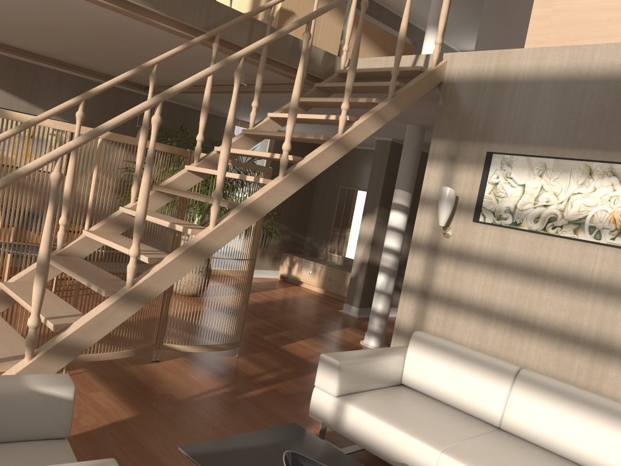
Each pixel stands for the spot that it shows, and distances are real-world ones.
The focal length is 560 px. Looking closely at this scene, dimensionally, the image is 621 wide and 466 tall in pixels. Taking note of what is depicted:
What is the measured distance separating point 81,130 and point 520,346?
3103 millimetres

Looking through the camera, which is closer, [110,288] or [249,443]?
[249,443]

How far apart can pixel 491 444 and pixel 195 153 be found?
261 centimetres

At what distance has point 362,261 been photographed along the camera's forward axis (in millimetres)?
7510

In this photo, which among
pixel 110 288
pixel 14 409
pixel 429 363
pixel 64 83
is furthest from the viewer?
pixel 64 83

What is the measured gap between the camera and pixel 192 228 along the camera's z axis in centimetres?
302

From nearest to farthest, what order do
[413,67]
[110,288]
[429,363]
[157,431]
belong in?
[110,288] < [157,431] < [429,363] < [413,67]

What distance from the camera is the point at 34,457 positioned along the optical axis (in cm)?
197

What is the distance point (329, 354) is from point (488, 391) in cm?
93

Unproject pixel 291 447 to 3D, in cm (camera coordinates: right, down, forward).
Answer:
(-9, 101, 263)

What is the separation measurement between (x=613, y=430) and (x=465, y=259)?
1471 millimetres

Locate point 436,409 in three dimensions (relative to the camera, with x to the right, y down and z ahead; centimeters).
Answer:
(72, 102, 323)

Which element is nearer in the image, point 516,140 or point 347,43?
point 516,140

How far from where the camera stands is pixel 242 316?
4742 millimetres

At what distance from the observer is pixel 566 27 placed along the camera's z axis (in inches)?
148

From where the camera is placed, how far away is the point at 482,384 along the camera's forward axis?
3238 mm

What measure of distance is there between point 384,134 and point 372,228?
124cm

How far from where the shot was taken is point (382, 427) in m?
2.94

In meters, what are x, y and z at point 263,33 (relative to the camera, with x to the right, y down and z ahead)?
(-0.36, -1.52, 4.29)

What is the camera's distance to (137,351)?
4087mm

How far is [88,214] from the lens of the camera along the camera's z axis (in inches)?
143

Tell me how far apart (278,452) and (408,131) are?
412 centimetres

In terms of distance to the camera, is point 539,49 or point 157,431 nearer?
point 157,431
